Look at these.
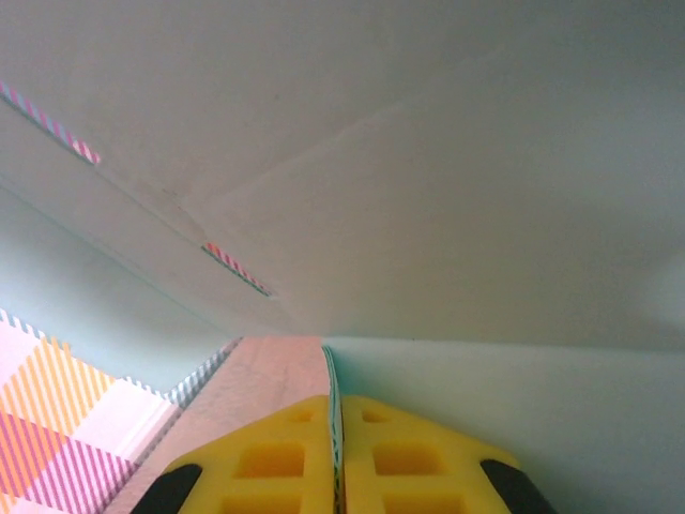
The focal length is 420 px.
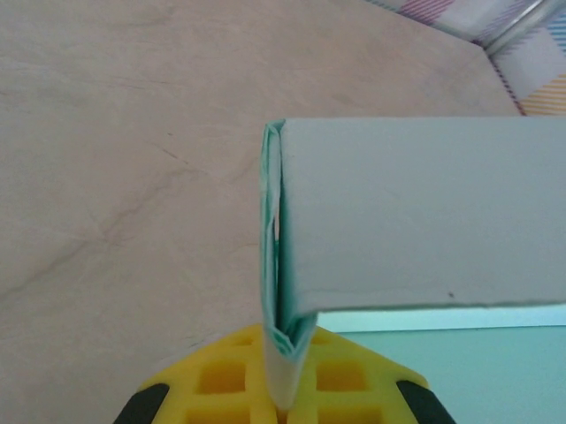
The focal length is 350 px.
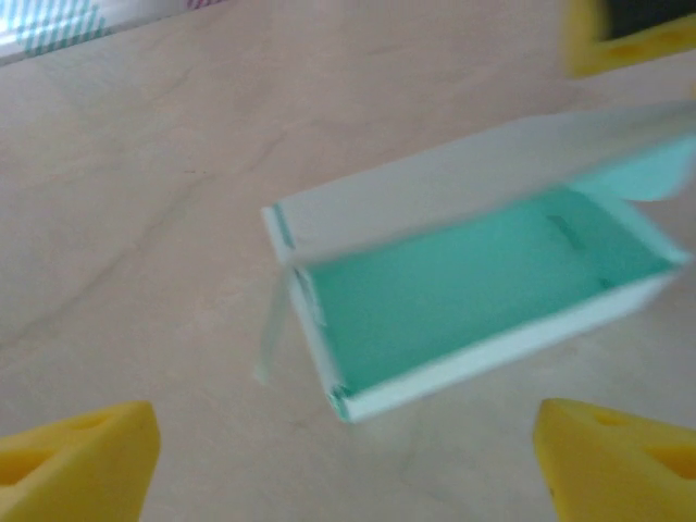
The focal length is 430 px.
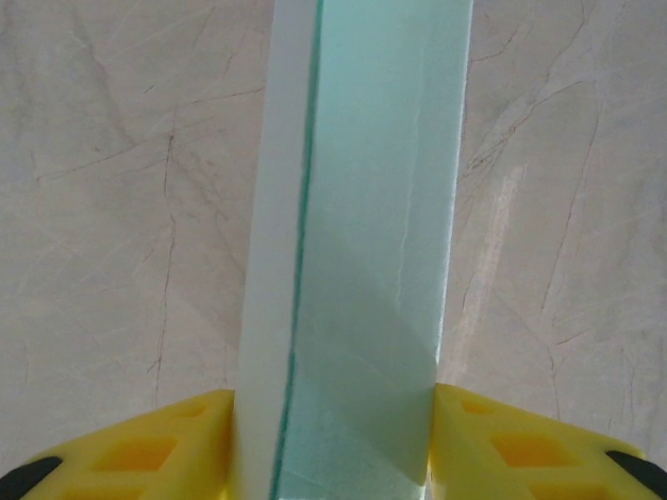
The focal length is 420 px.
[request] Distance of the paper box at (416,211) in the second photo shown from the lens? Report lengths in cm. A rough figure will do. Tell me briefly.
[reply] Depth: 5 centimetres.
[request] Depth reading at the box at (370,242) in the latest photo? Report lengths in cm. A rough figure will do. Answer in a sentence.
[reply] That's 8 centimetres.
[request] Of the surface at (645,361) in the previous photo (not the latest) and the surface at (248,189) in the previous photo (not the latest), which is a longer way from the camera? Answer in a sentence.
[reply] My answer is the surface at (248,189) in the previous photo (not the latest).
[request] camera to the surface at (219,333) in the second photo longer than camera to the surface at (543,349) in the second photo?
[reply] Yes
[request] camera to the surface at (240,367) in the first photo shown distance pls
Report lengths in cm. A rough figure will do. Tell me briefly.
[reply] Roughly 45 centimetres.
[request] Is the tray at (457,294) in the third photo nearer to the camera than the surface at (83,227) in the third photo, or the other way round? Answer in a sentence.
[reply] The tray at (457,294) in the third photo is the nearer one.
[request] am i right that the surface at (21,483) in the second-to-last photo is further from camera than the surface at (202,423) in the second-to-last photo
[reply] No
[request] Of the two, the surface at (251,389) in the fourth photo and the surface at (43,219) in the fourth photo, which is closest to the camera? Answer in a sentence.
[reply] Pretty sure it's the surface at (251,389) in the fourth photo.
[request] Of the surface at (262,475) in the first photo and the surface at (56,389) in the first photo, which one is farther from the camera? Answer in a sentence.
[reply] The surface at (56,389) in the first photo is the farther one.
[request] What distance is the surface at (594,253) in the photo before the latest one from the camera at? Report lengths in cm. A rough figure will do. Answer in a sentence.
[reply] I'd estimate 22 centimetres.
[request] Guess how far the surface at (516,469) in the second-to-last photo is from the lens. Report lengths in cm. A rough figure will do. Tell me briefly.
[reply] 17 centimetres from the camera.
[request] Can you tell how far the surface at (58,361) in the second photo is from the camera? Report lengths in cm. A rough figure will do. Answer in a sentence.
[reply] It's 15 centimetres away.
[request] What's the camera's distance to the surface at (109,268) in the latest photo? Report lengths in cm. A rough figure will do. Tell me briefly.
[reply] Around 18 centimetres.
